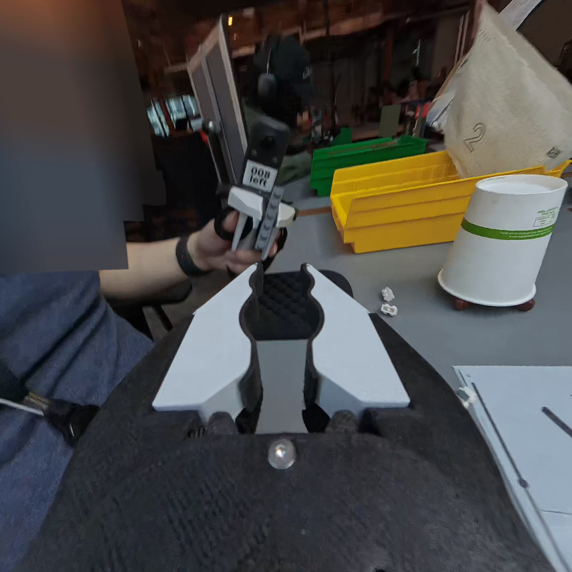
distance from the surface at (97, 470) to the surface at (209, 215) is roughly 119.9 cm
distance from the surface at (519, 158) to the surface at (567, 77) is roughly 215.7 cm
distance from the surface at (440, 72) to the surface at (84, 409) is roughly 672.0 cm
